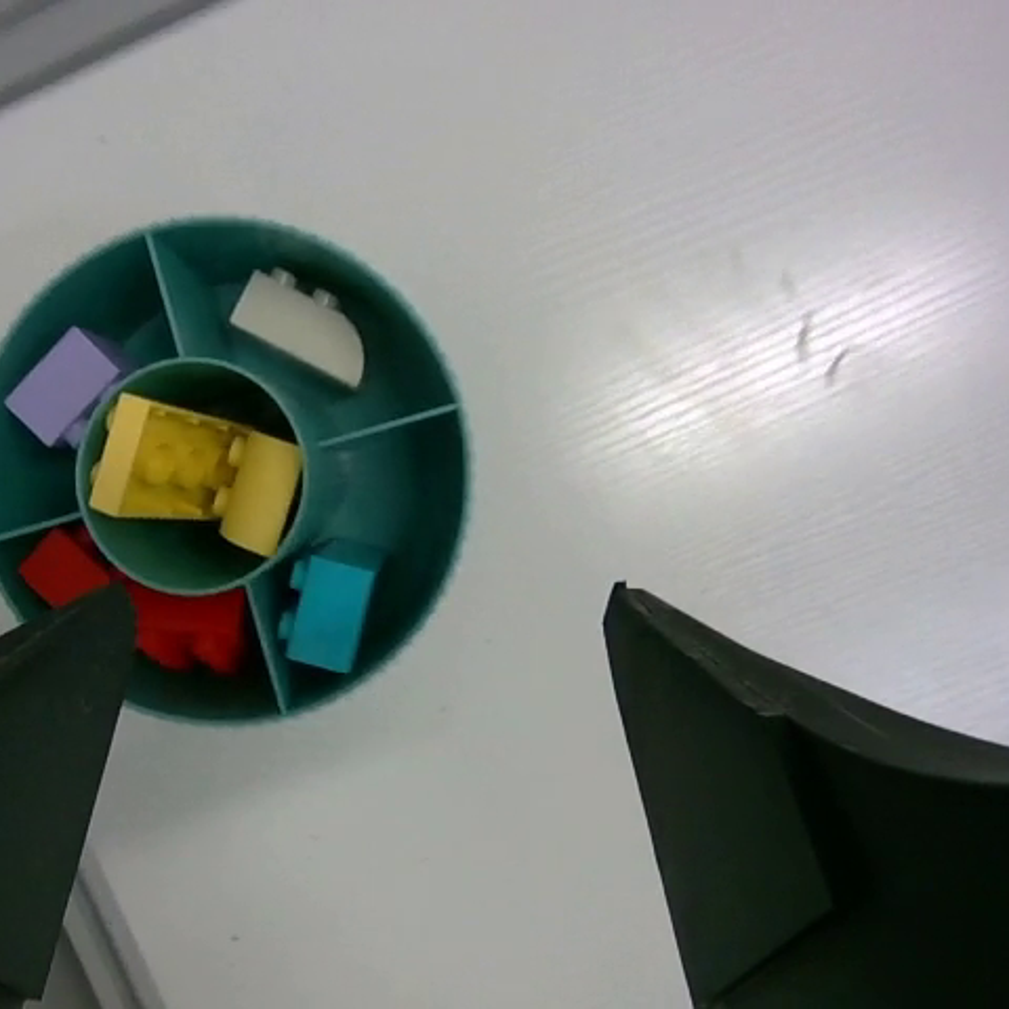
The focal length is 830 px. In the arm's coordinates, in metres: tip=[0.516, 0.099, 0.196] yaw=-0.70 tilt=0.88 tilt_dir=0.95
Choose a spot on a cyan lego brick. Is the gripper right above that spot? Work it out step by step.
Cyan lego brick: pixel (333, 579)
Where the gripper would land: (416, 564)
Error right in the picture ≈ -0.021 m
Error up in the picture ≈ -0.002 m
Picture right, in the arm's axes = (cos(yaw), sin(yaw)) = (cos(-0.70), sin(-0.70)) = (0.765, -0.644)
Picture up, in the arm's axes = (-sin(yaw), cos(yaw)) = (0.644, 0.765)
Move = error right × picture right + error up × picture up = -0.021 × (0.765, -0.644) + (-0.002) × (0.644, 0.765) = (-0.017, 0.012) m
Target = tip + move = (0.516, 0.099) + (-0.017, 0.012) = (0.499, 0.111) m
Distance to move = √((-0.017)² + 0.012²) = 0.021 m
Lined up (within 0.02 m)? 0.021 ≥ 0.02, so no
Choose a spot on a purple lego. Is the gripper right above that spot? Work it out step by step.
Purple lego: pixel (51, 400)
Where the gripper would land: (416, 564)
Error right in the picture ≈ -0.106 m
Error up in the picture ≈ 0.051 m
Picture right, in the arm's axes = (cos(yaw), sin(yaw)) = (cos(-0.70), sin(-0.70)) = (0.765, -0.644)
Picture up, in the arm's axes = (-sin(yaw), cos(yaw)) = (0.644, 0.765)
Move = error right × picture right + error up × picture up = -0.106 × (0.765, -0.644) + 0.051 × (0.644, 0.765) = (-0.048, 0.107) m
Target = tip + move = (0.516, 0.099) + (-0.048, 0.107) = (0.468, 0.206) m
Distance to move = √((-0.048)² + 0.107²) = 0.117 m
Lined up (within 0.02 m)? 0.117 ≥ 0.02, so no
